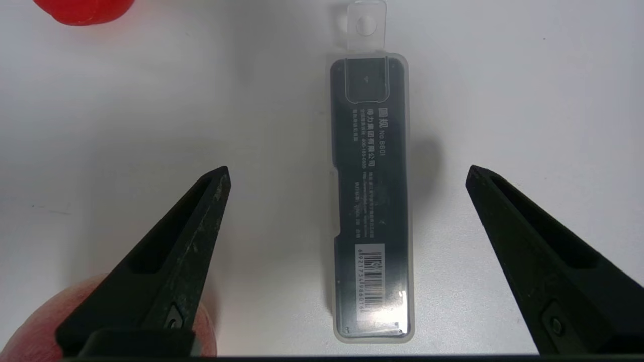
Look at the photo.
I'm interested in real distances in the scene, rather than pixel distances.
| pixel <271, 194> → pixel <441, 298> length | 100 mm |
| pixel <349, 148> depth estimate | 147 mm |
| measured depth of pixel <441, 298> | 161 mm |
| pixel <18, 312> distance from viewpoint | 171 mm |
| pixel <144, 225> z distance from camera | 168 mm |
